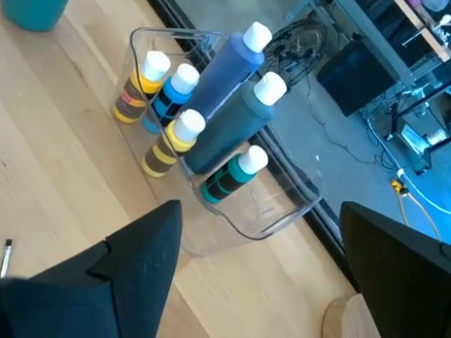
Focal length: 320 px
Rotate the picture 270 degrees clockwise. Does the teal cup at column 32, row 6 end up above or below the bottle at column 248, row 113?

below

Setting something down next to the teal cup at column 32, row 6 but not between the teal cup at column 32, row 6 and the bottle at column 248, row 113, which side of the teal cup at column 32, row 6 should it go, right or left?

left

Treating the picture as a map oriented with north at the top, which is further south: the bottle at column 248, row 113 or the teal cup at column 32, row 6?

the bottle

